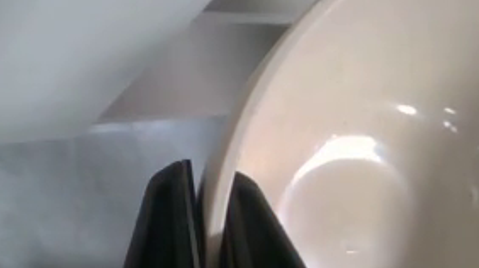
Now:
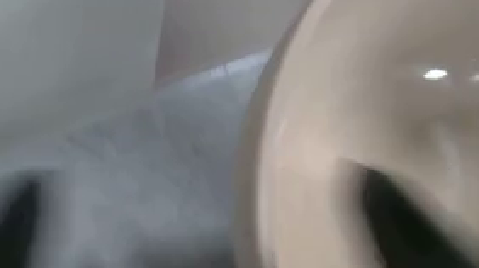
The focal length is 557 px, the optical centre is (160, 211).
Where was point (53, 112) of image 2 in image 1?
[14, 124]
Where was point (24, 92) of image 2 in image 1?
[14, 102]
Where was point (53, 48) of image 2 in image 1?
[63, 77]
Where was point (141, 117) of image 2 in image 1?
[58, 147]
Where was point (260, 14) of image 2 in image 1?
[177, 91]
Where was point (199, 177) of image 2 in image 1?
[96, 208]
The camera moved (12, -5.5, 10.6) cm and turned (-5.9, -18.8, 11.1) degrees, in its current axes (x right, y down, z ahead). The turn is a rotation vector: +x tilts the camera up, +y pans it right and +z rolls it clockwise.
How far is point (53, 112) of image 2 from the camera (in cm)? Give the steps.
In image 1: (14, 124)
Lens distortion: small
With the camera's turn undone = (14, 124) rotated by (5.9, 18.8, -11.1) degrees = (179, 80)
Disparity in x = 179 - 53 = 126 px
Pixels from centre = 179 - 160 = 19 px
Depth = (focal length · move right - pixels from centre · move ahead) / disparity = (557 · 12 - 19 · 10.6) / 126 = (6684 - 201.4) / 126 = 6482.6 / 126 = 51.4 cm
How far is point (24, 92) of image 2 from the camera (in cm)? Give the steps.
In image 1: (14, 102)
Lens distortion: small
With the camera's turn undone = (14, 102) rotated by (5.9, 18.8, -11.1) degrees = (174, 59)
Disparity in x = 174 - 24 = 150 px
Pixels from centre = 174 - 160 = 14 px
Depth = (focal length · move right - pixels from centre · move ahead) / disparity = (557 · 12 - 14 · 10.6) / 150 = (6684 - 148.4) / 150 = 6535.6 / 150 = 43.6 cm
